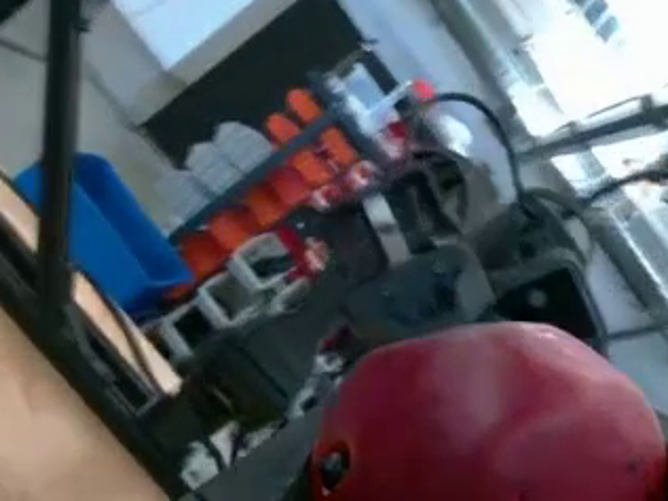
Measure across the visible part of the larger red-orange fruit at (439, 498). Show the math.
Real size ≈ 4.3 cm
Opposite edges: (316, 498), (664, 498)
Size in the image = 664 - 316 = 348 px
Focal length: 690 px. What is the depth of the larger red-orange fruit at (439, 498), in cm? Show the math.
Depth = focal length × real size / size in the image = 690 × 4.3 / 348 = 8.5 cm
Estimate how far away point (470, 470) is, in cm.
7.8
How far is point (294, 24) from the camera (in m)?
3.450
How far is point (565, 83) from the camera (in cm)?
424.0
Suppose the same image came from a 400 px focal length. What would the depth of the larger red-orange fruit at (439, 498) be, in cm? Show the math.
Depth = focal length × real size / size in the image = 400 × 4.3 / 348 = 4.9 cm
